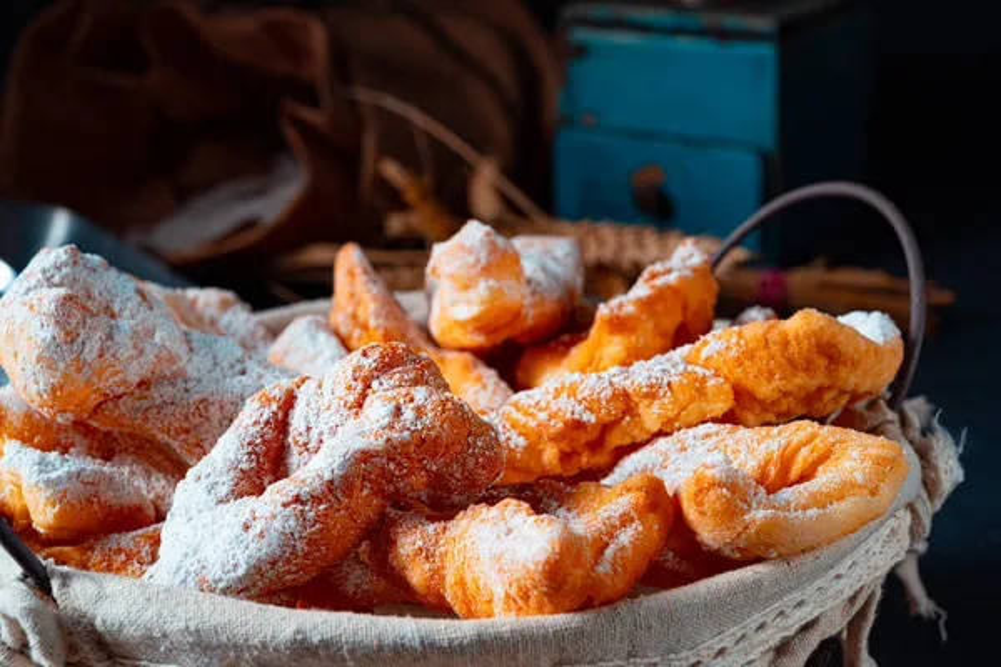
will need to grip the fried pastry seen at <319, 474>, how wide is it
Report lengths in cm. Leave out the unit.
4.3
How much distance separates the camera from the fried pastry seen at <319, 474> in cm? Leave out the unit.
48.3
